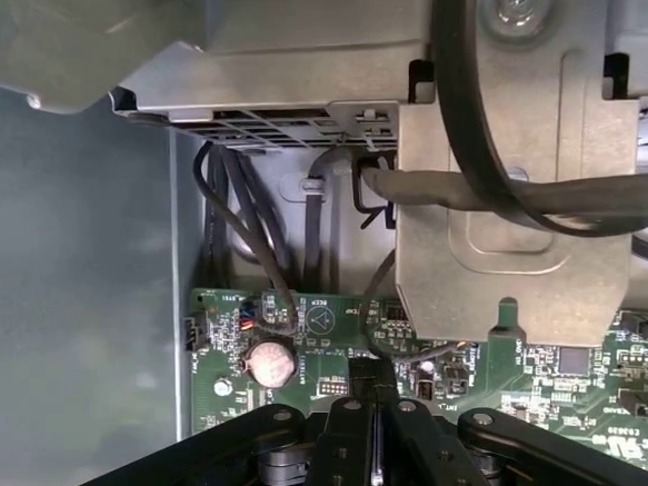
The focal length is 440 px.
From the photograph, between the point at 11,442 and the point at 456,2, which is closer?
the point at 456,2

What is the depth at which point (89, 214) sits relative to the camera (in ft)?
0.469

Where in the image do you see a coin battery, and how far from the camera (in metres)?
(270, 361), 0.187 metres

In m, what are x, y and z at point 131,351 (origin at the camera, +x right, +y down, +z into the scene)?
(-0.071, 0.040, 0.163)

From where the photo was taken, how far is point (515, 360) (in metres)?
0.174

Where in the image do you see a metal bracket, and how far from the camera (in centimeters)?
(509, 247), 9.3 centimeters

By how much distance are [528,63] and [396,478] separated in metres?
0.099

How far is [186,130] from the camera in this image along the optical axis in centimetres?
14.2

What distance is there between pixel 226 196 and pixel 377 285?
0.267 ft

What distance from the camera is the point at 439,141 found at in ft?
0.302

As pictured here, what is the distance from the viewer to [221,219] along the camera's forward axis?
0.678 ft

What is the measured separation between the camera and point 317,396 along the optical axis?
0.191m

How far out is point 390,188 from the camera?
9.2 cm

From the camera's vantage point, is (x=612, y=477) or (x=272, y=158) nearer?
(x=612, y=477)

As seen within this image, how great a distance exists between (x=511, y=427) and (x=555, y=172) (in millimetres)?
61

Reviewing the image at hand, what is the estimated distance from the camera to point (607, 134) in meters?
0.088

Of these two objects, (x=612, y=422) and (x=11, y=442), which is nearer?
(x=11, y=442)

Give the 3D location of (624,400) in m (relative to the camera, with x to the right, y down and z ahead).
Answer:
(0.117, 0.062, 0.168)
